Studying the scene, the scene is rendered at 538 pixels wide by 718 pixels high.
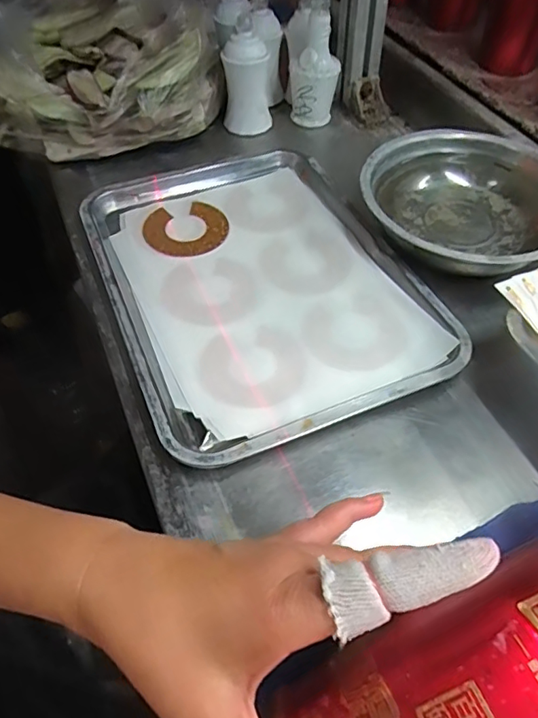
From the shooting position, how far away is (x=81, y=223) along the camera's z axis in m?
0.536

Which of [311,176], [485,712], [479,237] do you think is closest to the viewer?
[485,712]

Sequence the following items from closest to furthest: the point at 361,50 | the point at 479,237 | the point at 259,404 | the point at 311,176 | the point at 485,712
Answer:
the point at 485,712 → the point at 259,404 → the point at 479,237 → the point at 311,176 → the point at 361,50

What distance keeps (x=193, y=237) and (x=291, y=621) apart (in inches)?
16.20

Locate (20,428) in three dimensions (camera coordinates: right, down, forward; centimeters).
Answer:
(-39.5, 11.0, 84.1)

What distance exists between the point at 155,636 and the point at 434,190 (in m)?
0.495

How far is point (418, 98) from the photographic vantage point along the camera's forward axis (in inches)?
27.87

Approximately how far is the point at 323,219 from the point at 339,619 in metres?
0.419

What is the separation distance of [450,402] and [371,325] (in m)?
0.093

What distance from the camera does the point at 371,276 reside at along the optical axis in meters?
0.495

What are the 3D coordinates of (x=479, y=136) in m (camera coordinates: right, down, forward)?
(0.221, -0.233, 0.556)

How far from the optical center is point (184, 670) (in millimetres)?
211

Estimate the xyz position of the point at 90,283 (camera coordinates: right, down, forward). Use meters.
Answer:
(-0.164, -0.069, 0.487)

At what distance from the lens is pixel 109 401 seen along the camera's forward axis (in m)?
0.852

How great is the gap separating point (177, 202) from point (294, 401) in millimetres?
284

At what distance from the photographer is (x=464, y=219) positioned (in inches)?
20.93

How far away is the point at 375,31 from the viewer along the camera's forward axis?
636 mm

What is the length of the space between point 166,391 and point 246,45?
439mm

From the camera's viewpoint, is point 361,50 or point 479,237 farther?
point 361,50

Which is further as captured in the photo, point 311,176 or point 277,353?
point 311,176

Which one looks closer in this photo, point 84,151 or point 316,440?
point 316,440

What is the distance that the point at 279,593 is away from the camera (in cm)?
21.1

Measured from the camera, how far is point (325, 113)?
0.664 m
